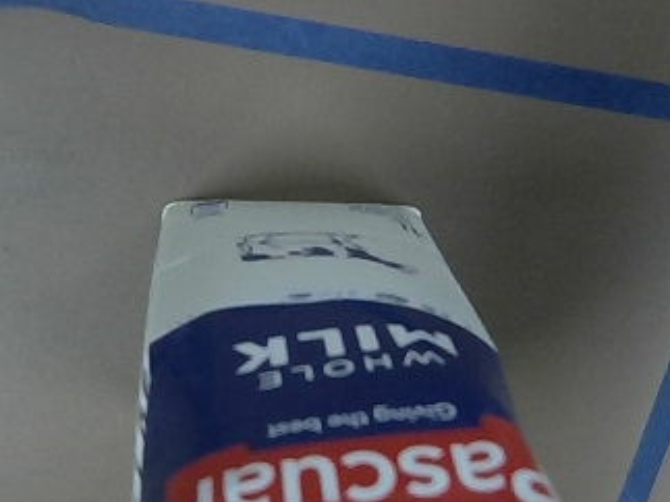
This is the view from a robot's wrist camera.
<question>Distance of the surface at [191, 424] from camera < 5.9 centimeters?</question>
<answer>Nope</answer>
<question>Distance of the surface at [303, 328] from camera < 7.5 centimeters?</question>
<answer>Nope</answer>
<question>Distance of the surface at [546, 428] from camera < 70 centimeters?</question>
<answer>Yep</answer>
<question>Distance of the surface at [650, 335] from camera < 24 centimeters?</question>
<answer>Nope</answer>
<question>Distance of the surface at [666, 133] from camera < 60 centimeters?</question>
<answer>Yep</answer>
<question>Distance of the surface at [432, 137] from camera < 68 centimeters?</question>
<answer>Yep</answer>
